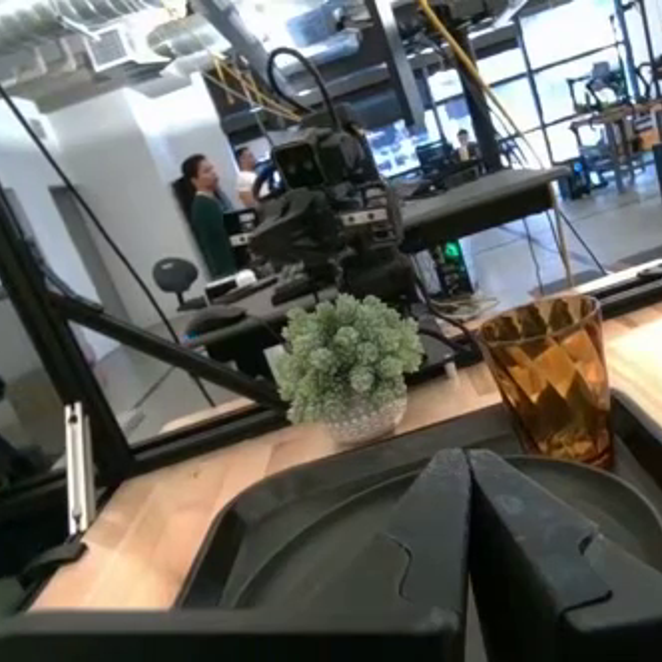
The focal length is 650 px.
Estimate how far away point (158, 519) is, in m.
0.638
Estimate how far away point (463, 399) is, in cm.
67.9
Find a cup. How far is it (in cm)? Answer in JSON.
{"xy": [541, 341], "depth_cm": 44.0}
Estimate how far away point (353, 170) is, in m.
0.606
